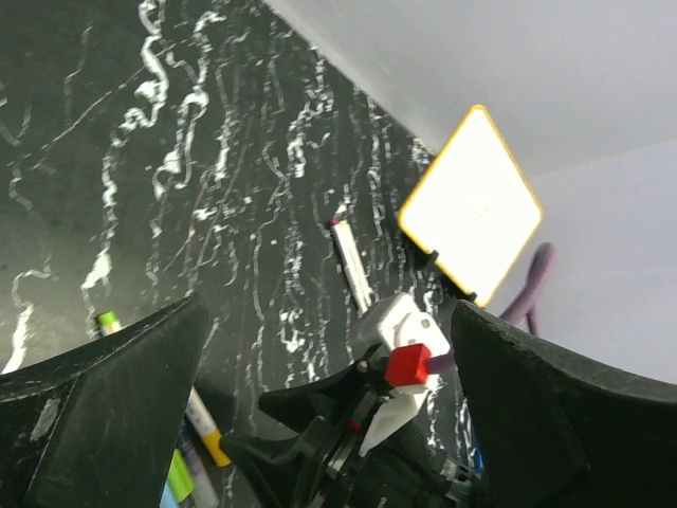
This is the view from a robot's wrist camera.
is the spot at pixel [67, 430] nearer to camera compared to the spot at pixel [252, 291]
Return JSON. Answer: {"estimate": true}
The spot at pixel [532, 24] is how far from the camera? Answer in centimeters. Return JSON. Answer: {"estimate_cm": 53.3}
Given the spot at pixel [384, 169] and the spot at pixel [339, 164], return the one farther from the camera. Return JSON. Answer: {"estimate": "spot at pixel [384, 169]"}
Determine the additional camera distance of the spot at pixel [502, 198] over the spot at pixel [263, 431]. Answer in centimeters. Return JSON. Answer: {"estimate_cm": 31.1}
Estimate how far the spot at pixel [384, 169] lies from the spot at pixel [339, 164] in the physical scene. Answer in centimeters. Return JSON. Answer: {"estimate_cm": 11.4}
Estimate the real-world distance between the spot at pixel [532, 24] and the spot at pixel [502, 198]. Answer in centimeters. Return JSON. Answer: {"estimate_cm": 25.0}
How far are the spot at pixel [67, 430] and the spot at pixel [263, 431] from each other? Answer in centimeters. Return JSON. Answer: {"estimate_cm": 31.3}
